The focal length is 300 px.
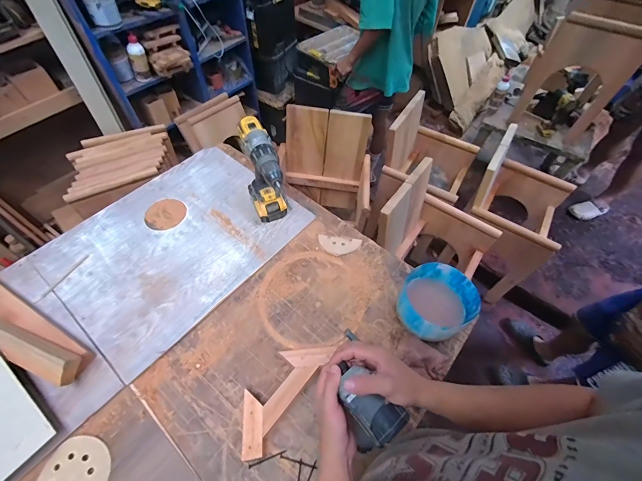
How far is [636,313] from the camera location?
84.5cm

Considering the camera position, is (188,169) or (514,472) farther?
(188,169)

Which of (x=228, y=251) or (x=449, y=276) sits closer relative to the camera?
(x=449, y=276)

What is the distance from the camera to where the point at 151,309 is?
28.71 inches

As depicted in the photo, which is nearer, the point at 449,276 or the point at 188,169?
the point at 449,276

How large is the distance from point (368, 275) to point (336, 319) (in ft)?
0.482

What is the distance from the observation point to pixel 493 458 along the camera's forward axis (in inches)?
11.86

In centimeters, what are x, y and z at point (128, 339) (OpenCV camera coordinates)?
(-44.2, 22.8, 68.9)

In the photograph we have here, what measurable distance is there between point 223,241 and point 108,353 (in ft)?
1.188

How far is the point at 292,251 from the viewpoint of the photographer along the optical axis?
0.835 meters

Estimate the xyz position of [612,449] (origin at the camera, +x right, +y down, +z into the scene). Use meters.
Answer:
(0.218, 0.157, 0.225)

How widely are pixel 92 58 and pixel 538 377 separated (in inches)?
105.43

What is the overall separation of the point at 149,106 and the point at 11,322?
1.404m

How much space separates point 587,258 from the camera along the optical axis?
84.93 inches

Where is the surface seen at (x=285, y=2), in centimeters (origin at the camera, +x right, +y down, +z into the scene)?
(-23.0, -154.7, 195.4)

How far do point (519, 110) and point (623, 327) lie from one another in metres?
1.775

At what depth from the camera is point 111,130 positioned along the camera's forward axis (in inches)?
65.33

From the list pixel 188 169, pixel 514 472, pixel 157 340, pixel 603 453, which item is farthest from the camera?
pixel 188 169

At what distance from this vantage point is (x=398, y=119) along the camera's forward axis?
4.870 ft

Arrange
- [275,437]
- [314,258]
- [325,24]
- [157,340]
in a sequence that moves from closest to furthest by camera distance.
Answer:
[275,437] < [157,340] < [314,258] < [325,24]

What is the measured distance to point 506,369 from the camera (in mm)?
1536

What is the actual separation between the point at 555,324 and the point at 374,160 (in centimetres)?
157.6

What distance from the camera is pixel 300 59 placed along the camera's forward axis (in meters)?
1.867
